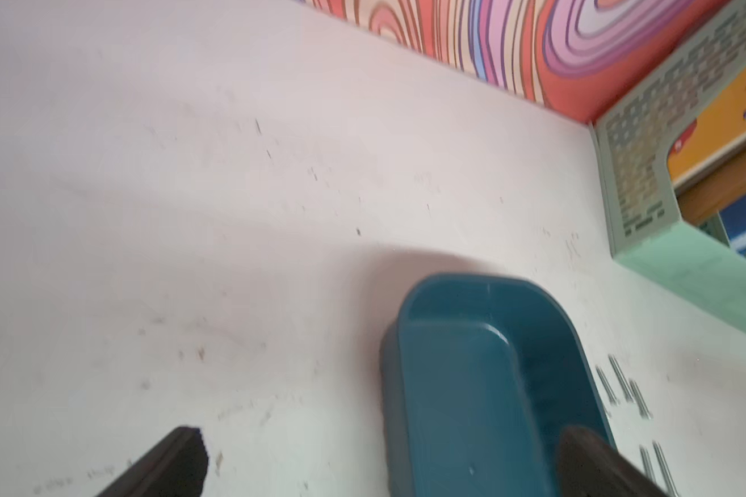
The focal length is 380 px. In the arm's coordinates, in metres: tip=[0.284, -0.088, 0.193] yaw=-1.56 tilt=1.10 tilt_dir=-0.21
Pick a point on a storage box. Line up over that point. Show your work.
Storage box: at (470, 429)
Going straight down, the gripper lands at: (260, 481)
Gap right in the picture ≈ 0.156 m
Gap up in the picture ≈ 0.035 m
Picture right, in the arm's axes = (cos(yaw), sin(yaw)) = (cos(-1.56), sin(-1.56)) = (0.011, -1.000)
Picture up, in the arm's axes = (-sin(yaw), cos(yaw)) = (1.000, 0.011)
Move = gap right × picture right + gap up × picture up = 0.156 × (0.011, -1.000) + 0.035 × (1.000, 0.011) = (0.037, -0.156) m
Goal = tip + move = (0.284, -0.088) + (0.037, -0.156) = (0.321, -0.244) m
Length of the move = √(0.037² + (-0.156)²) = 0.160 m
Lined up before moving (within 0.02 m)? 0.160 ≥ 0.02, so no
